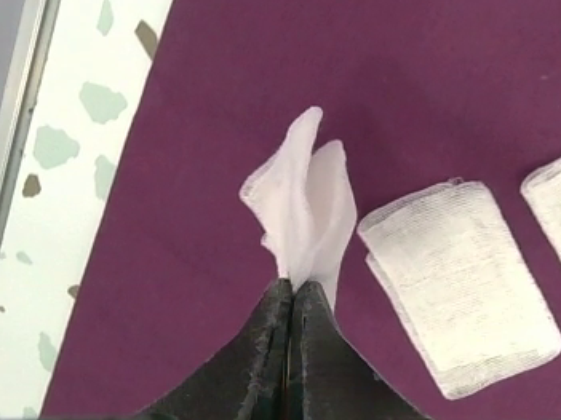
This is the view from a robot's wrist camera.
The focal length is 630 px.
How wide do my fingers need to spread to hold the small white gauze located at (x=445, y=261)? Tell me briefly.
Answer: 49mm or so.
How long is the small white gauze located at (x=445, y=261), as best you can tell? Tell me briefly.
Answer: Roughly 74mm at its longest.
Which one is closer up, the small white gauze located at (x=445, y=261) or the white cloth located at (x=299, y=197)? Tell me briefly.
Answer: The white cloth is closer to the camera.
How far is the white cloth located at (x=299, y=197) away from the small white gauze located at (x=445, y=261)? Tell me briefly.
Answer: Estimated: 86mm.
